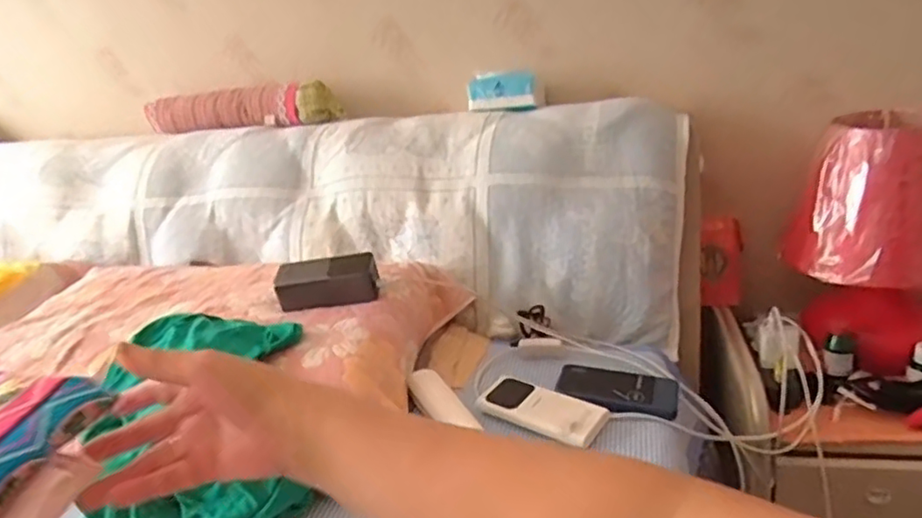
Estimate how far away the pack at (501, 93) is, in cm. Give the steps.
Endpoints: (467, 94), (542, 88)
True size: about 12.9 cm
Size in the image = sqrt((542 - 467)^2 + (94 - 88)^2) = 75 px
Focal length: about 630 px
Distance from the camera = focal length * true size / size in the image = 630 * 12.9 / 75 = 108.4 cm
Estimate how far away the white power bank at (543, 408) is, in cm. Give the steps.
Endpoints: (482, 392), (600, 432)
True size: about 14.8 cm
Size in the image = sqrt((600 - 482)^2 + (432 - 392)^2) = 125 px
Distance from the camera = focal length * true size / size in the image = 630 * 14.8 / 125 = 74.6 cm
